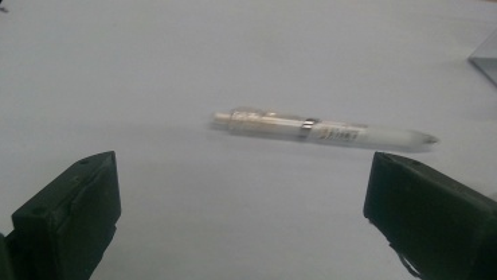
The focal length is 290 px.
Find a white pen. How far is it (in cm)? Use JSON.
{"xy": [320, 131], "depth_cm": 18.3}
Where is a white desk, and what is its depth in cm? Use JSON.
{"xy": [149, 61], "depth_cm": 19.9}
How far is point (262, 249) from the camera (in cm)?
13.3
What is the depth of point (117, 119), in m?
0.16
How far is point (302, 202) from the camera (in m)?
0.15
